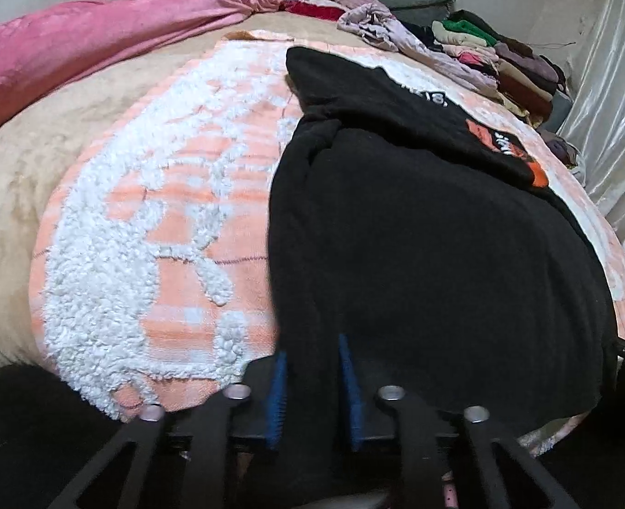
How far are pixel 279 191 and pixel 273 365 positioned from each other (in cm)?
8.4

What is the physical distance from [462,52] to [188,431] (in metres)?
2.008

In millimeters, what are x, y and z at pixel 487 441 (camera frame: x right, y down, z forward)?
(45, 47, 50)

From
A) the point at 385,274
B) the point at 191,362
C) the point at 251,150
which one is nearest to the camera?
the point at 191,362

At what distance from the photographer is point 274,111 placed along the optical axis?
22.7 centimetres

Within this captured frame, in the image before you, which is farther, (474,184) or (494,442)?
(474,184)

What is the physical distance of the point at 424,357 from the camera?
4.60 inches

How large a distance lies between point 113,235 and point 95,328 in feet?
0.161

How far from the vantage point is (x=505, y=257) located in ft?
0.522

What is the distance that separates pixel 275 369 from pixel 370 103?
0.231 meters

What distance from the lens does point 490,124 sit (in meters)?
0.462

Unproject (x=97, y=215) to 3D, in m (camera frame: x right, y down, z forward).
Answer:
(-0.119, -0.023, 0.123)

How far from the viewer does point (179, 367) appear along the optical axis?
0.103m

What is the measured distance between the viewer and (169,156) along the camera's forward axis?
15.6 centimetres

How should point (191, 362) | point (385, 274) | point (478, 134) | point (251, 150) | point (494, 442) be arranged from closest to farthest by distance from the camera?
point (494, 442) < point (191, 362) < point (385, 274) < point (251, 150) < point (478, 134)

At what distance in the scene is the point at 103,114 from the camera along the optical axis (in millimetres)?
196

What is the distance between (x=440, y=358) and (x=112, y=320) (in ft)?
0.506

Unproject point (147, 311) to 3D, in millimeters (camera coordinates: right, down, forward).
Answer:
(-74, 25, 110)

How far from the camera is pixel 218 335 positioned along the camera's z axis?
114mm

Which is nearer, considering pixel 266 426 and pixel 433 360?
pixel 266 426

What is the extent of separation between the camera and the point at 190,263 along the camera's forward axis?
0.126 meters

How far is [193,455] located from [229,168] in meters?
0.152

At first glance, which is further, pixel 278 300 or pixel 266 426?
pixel 278 300
